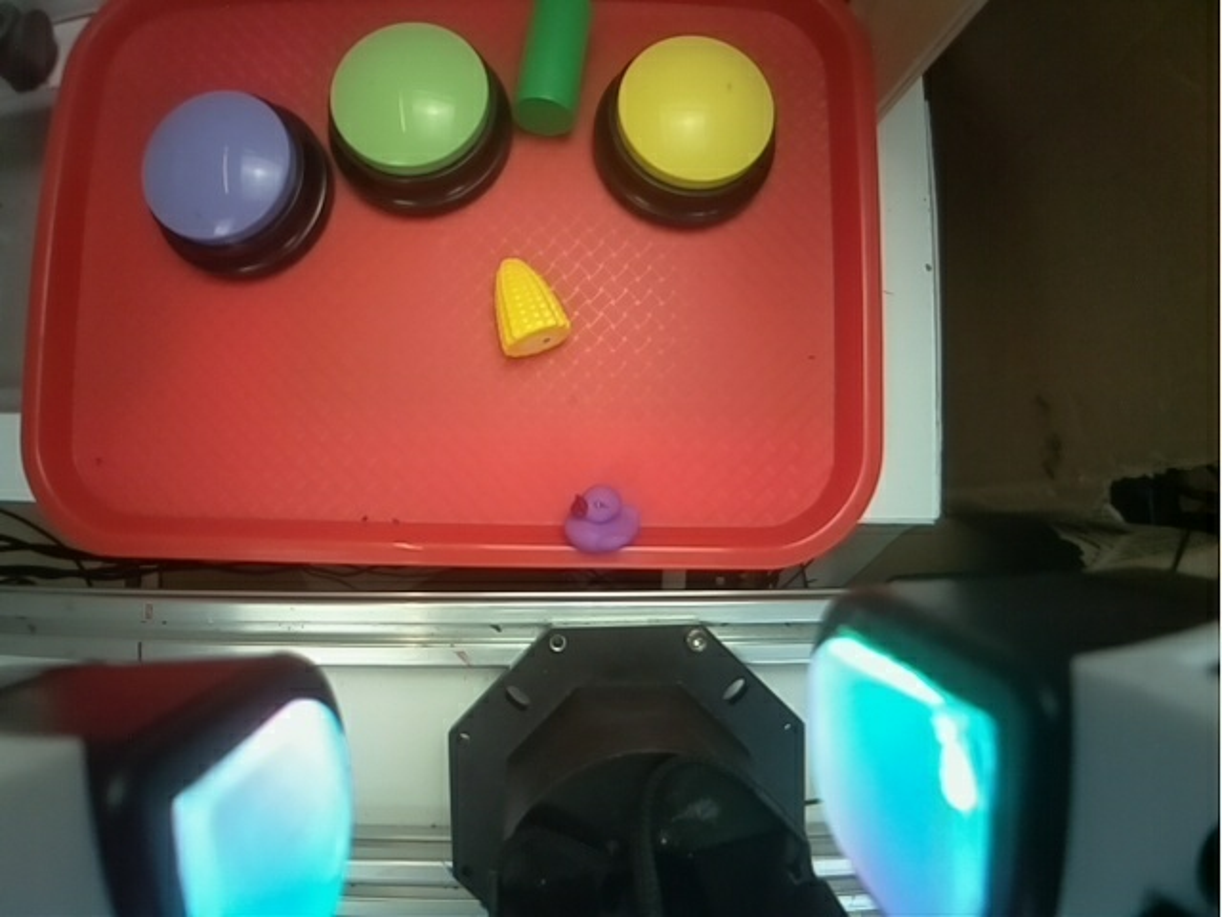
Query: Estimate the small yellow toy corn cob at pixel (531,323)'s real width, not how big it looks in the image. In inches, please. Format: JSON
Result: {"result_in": 1.1}
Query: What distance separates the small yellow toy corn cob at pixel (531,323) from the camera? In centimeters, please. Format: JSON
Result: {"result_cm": 26.6}
